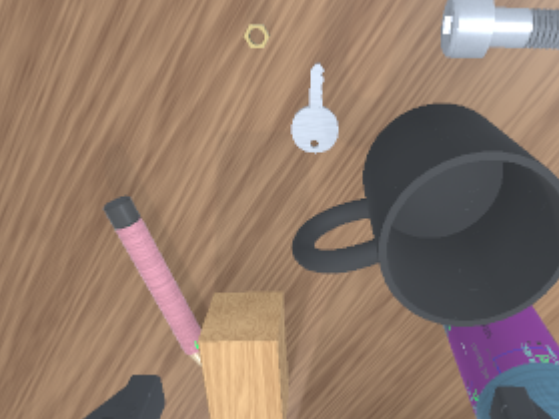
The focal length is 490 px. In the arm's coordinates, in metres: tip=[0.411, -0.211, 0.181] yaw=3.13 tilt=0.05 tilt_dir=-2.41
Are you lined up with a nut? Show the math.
Nut: at (251, 43)
Spot straight below the gripper: (323, 161)
Error right in the picture ~ -0.033 m
Error up in the picture ~ 0.056 m
Picture right, in the arm's axes = (cos(yaw), sin(yaw)) = (cos(3.13), sin(3.13)) = (-1.000, 0.012)
Picture up, in the arm's axes = (-sin(yaw), cos(yaw)) = (-0.012, -1.000)
Move = error right * picture right + error up * picture up = -0.033 * (-1.000, 0.012) + 0.056 * (-0.012, -1.000) = (0.032, -0.056) m
New position = tip + move = (0.411, -0.211) + (0.032, -0.056) = (0.443, -0.267) m
Distance to move = sqrt(0.032**2 + (-0.056)**2) = 0.064 m
Lined up (within 0.02 m)? 0.064 >= 0.02, so no
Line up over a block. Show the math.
Block: at (245, 369)
Spot straight below the gripper: (323, 161)
Error right in the picture ~ -0.039 m
Error up in the picture ~ -0.095 m
Picture right, in the arm's axes = (cos(yaw), sin(yaw)) = (cos(3.13), sin(3.13)) = (-1.000, 0.012)
Picture up, in the arm's axes = (-sin(yaw), cos(yaw)) = (-0.012, -1.000)
Move = error right * picture right + error up * picture up = -0.039 * (-1.000, 0.012) + (-0.095) * (-0.012, -1.000) = (0.040, 0.095) m
New position = tip + move = (0.411, -0.211) + (0.040, 0.095) = (0.451, -0.116) m
Distance to move = sqrt(0.040**2 + 0.095**2) = 0.103 m
Already lined up (within 0.02 m)? 0.103 >= 0.02, so no
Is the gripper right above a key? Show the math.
Key: at (315, 119)
Spot straight below the gripper: (323, 161)
Error right in the picture ~ -0.004 m
Error up in the picture ~ 0.022 m
Picture right, in the arm's axes = (cos(yaw), sin(yaw)) = (cos(3.13), sin(3.13)) = (-1.000, 0.012)
Picture up, in the arm's axes = (-sin(yaw), cos(yaw)) = (-0.012, -1.000)
Move = error right * picture right + error up * picture up = -0.004 * (-1.000, 0.012) + 0.022 * (-0.012, -1.000) = (0.004, -0.022) m
New position = tip + move = (0.411, -0.211) + (0.004, -0.022) = (0.415, -0.233) m
Distance to move = sqrt(0.004**2 + (-0.022)**2) = 0.022 m
Lined up (within 0.02 m)? 0.022 >= 0.02, so no
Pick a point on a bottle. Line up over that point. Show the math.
Bottle: at (527, 365)
Spot straight below the gripper: (323, 161)
Error right in the picture ~ 0.090 m
Error up in the picture ~ -0.068 m
Picture right, in the arm's axes = (cos(yaw), sin(yaw)) = (cos(3.13), sin(3.13)) = (-1.000, 0.012)
Picture up, in the arm's axes = (-sin(yaw), cos(yaw)) = (-0.012, -1.000)
Move = error right * picture right + error up * picture up = 0.090 * (-1.000, 0.012) + (-0.068) * (-0.012, -1.000) = (-0.089, 0.069) m
New position = tip + move = (0.411, -0.211) + (-0.089, 0.069) = (0.322, -0.142) m
Distance to move = sqrt((-0.089)**2 + 0.069**2) = 0.113 m
Already lined up (within 0.02 m)? 0.113 >= 0.02, so no
